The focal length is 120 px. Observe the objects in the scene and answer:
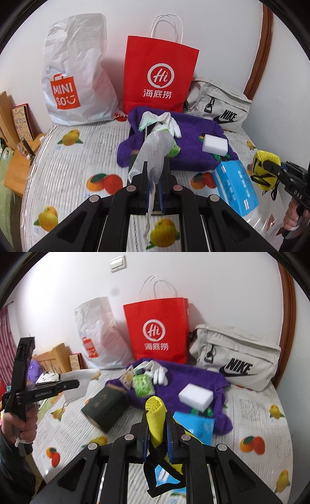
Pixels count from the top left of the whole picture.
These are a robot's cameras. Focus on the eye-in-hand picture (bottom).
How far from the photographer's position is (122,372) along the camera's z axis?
50.5 cm

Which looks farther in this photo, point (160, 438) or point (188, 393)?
point (188, 393)

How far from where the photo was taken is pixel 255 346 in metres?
0.280

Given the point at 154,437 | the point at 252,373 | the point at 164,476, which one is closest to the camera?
the point at 154,437

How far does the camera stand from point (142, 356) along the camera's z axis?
0.506 m

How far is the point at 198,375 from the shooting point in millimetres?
403

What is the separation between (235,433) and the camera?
23.2 centimetres

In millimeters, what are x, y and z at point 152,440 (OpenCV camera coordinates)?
(-4, 49, 95)

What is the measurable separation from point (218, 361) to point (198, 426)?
0.795 feet

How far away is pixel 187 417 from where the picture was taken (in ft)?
0.752

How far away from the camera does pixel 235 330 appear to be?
32.0cm

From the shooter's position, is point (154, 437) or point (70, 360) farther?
point (70, 360)

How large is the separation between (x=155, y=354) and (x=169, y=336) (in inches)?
3.85

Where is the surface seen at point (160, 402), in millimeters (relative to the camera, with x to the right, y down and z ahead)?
(3, 18, 112)

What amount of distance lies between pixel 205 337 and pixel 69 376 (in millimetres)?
410

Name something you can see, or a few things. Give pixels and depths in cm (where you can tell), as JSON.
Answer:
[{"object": "red paper bag", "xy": [158, 329], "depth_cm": 40.1}, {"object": "beige waist bag", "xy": [236, 360], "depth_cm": 31.7}, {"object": "yellow mesh pouch", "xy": [156, 418]}, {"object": "green packet", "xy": [144, 385], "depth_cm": 35.1}, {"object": "dark box", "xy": [106, 407], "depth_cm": 27.1}, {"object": "white sponge block", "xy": [195, 396], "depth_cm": 28.8}]

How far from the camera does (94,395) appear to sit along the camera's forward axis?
0.404 meters

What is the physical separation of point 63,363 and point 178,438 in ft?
3.536
